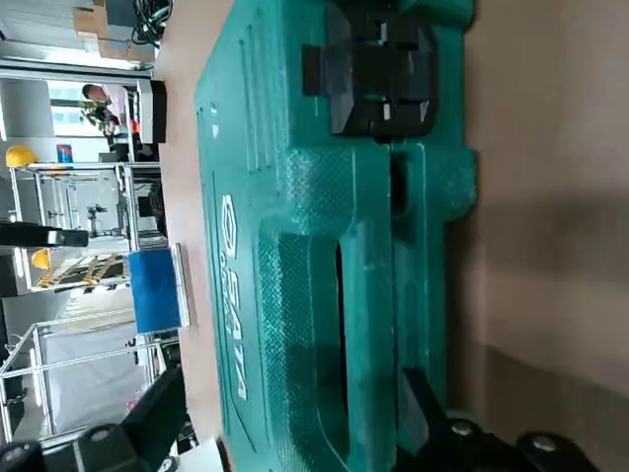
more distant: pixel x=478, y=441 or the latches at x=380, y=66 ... the latches at x=380, y=66
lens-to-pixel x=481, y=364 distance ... 7 inches
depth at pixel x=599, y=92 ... 5 inches
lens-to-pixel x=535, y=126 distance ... 6 inches
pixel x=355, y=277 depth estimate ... 6 inches
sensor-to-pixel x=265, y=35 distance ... 6 inches
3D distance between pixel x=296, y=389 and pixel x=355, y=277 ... 3 inches
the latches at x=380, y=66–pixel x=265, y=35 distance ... 2 inches
